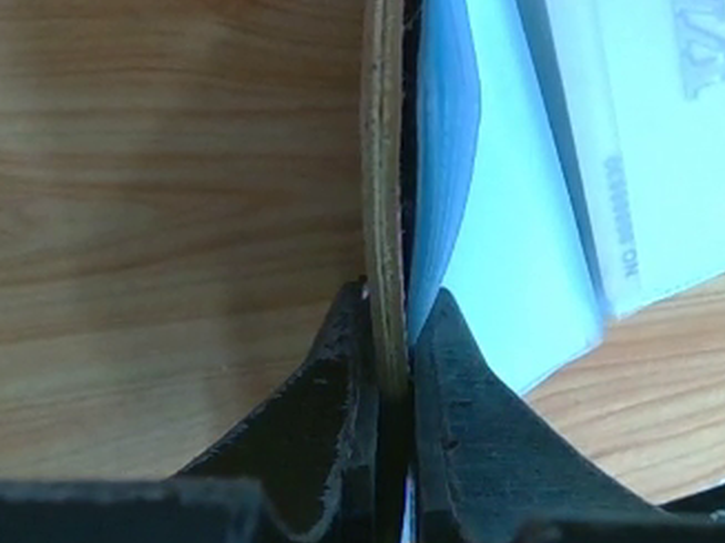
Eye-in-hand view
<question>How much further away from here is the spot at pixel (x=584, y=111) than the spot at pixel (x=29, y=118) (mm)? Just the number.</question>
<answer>24</answer>
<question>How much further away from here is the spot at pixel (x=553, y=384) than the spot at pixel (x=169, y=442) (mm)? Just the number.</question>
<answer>38</answer>
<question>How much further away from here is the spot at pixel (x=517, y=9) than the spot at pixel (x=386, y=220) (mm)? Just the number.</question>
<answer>32</answer>
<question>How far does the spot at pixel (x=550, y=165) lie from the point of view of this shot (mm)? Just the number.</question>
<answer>153</answer>
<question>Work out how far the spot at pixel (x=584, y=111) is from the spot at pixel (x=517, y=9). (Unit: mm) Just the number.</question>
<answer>19</answer>
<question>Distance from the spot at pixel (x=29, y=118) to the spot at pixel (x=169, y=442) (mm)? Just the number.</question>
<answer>55</answer>
